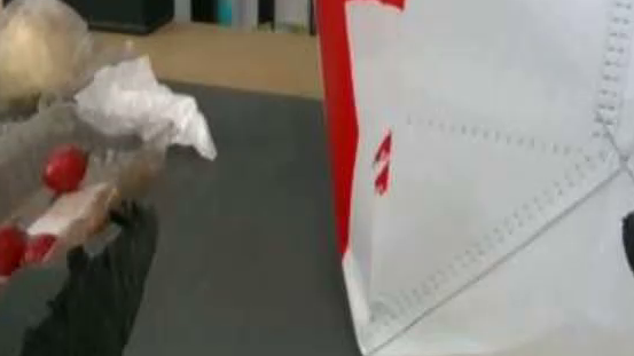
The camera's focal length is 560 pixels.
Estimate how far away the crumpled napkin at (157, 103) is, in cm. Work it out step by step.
Physical size: about 9.7 cm
Endpoints: (84, 88), (202, 113)
Size in the image = sqrt((202 - 84)^2 + (113 - 88)^2) = 121 px
Depth = focal length * physical size / size in the image = 560 * 9.7 / 121 = 44.9 cm
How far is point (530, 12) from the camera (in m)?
0.23
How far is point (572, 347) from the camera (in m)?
0.27
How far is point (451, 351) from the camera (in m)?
0.28
